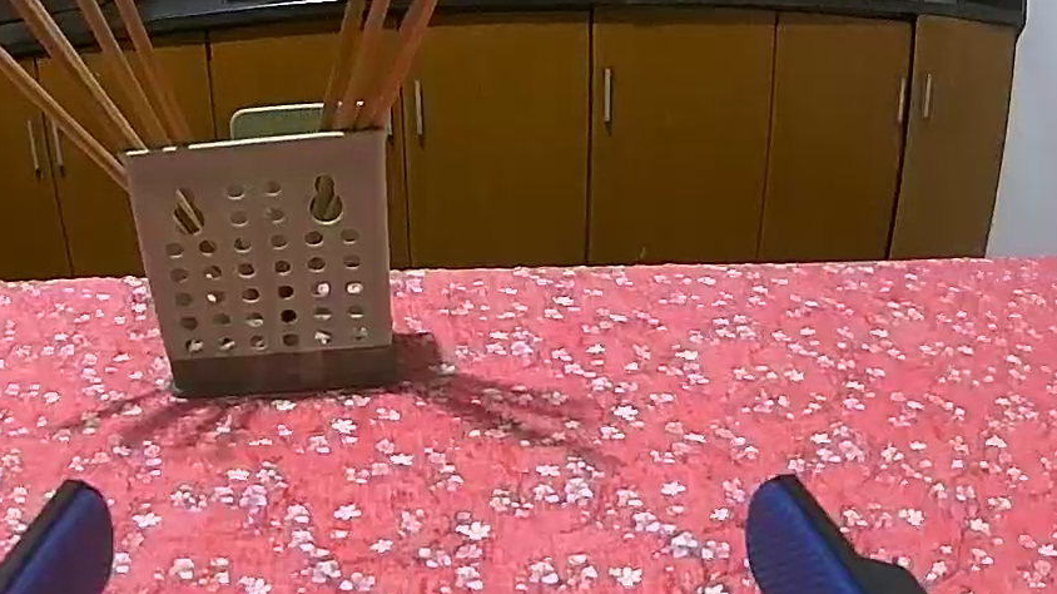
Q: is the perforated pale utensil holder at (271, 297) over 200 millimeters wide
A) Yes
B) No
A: B) No
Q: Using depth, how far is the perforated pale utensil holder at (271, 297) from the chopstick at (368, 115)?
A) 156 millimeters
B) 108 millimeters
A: B) 108 millimeters
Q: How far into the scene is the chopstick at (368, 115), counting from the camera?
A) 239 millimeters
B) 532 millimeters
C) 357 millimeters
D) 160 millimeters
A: C) 357 millimeters
